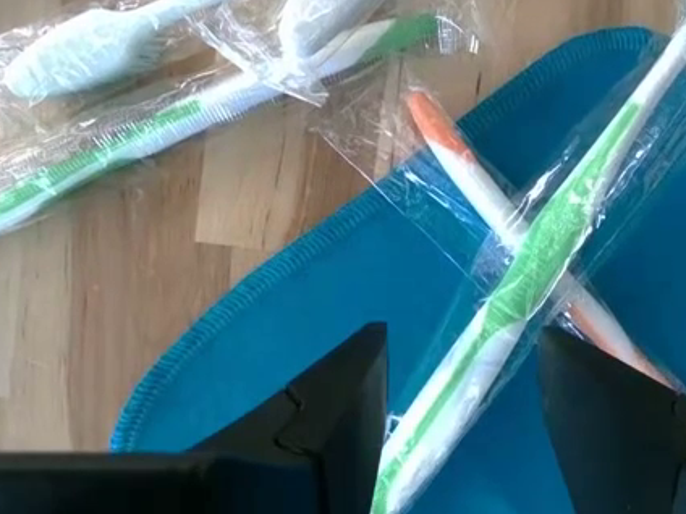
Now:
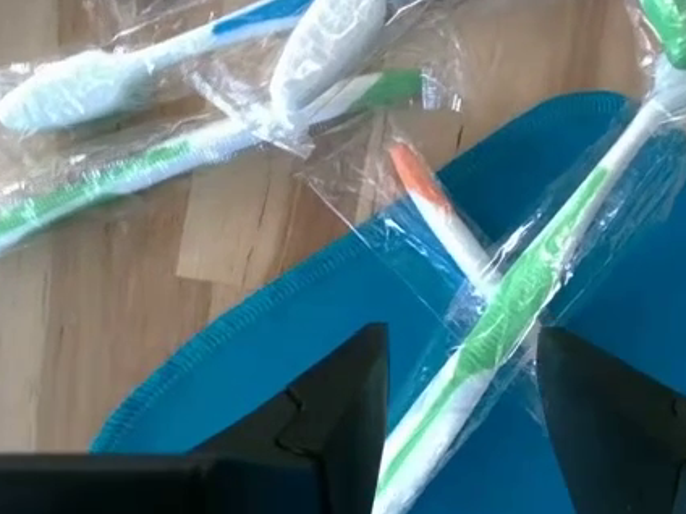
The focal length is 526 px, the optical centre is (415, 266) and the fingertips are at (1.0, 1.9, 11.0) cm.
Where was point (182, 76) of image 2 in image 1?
[188, 27]
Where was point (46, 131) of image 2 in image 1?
[55, 97]
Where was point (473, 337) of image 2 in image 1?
[501, 288]
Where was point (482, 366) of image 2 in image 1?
[512, 317]
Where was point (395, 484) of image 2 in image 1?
[426, 442]
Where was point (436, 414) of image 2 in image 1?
[466, 368]
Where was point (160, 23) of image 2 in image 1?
out of view
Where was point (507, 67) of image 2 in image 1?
[526, 4]
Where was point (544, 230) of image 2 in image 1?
[572, 173]
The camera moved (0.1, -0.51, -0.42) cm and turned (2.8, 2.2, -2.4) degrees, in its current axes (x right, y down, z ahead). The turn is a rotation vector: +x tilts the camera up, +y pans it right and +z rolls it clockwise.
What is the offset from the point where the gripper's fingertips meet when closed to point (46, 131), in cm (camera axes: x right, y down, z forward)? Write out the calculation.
Match in image 1: (55, 97)
Lens distortion: small
With the camera's turn undone = (55, 97) rotated by (-2.8, -2.2, 2.4) degrees = (37, 105)
Disparity in y = 105 - 131 = -26 px
Pixels from centre = 105 - 266 = -161 px
Depth = (focal length * move down - pixels from centre * move ahead) / disparity = (526 * (-0.51) - (-161) * (-0.42)) / (-26) = (-268.26 - 67.62) / (-26) = -335.88 / (-26) = 12.9 cm
Right of the camera ~ -9.2 cm
Down from the camera ~ -3.3 cm
Offset = (right, down, depth) - fingertips = (-9.2, -3.3, 12.9) - (1.0, 1.9, 11.0) = (-10.2, -5.2, 1.9) cm
Is that point where the fingertips would close? no
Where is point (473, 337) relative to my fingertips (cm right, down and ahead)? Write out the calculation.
Match in image 1: (501, 288)
Lens distortion: small
With the camera's turn undone = (501, 288) rotated by (-2.8, -2.2, 2.4) degrees = (479, 317)
Disparity in y = 317 - 337 = -20 px
Pixels from centre = 317 - 266 = 51 px
Depth = (focal length * move down - pixels from centre * move ahead) / disparity = (526 * (-0.51) - 51 * (-0.42)) / (-20) = (-268.26 - (-21.42)) / (-20) = -246.84 / (-20) = 12.3 cm
Right of the camera = (x - centre x) * depth / focal length = (473 - 415) * 12.3 / 526 = 1.4 cm
Down from the camera = (y - centre y) * depth / focal length = (337 - 266) * 12.3 / 526 = 1.7 cm
Offset = (right, down, depth) - fingertips = (1.4, 1.7, 12.3) - (1.0, 1.9, 11.0) = (0.4, -0.2, 1.3) cm
Is that point where the fingertips would close? maybe
